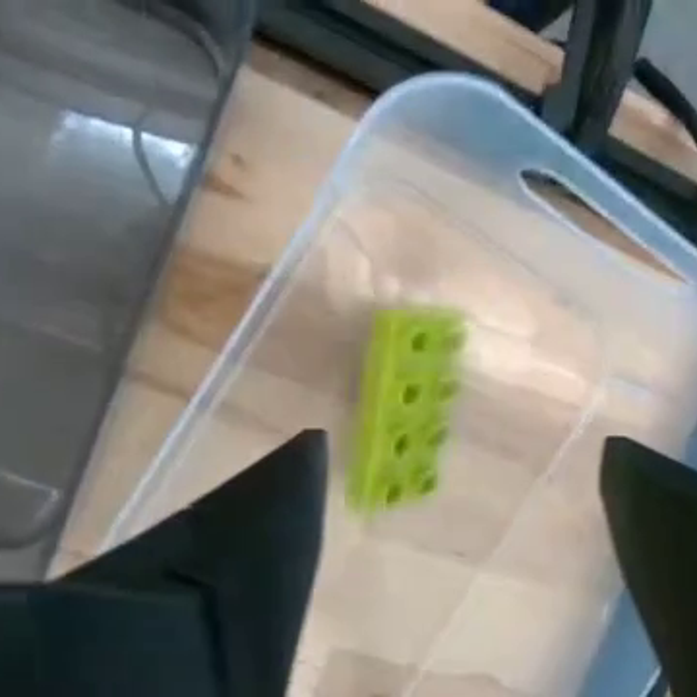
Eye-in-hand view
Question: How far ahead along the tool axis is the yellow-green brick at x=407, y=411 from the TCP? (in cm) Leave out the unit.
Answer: 8.6

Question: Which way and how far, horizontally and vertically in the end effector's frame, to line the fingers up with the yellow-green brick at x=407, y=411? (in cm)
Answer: 1.1 left and 3.3 down

